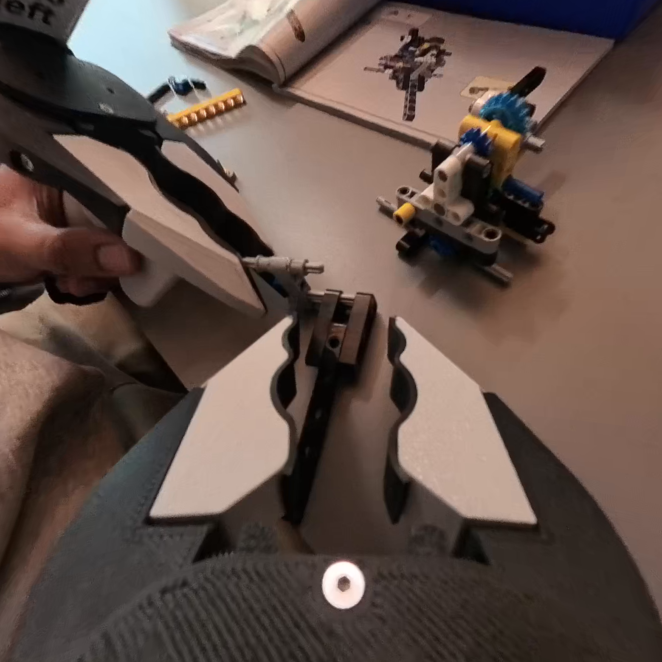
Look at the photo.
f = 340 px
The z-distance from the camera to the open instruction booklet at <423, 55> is 0.258m.
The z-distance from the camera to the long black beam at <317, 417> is 0.151m.
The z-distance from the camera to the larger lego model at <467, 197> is 0.141m.
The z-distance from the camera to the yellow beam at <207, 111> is 0.290m.
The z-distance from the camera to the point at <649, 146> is 0.179m.
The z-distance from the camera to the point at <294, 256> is 0.203m.
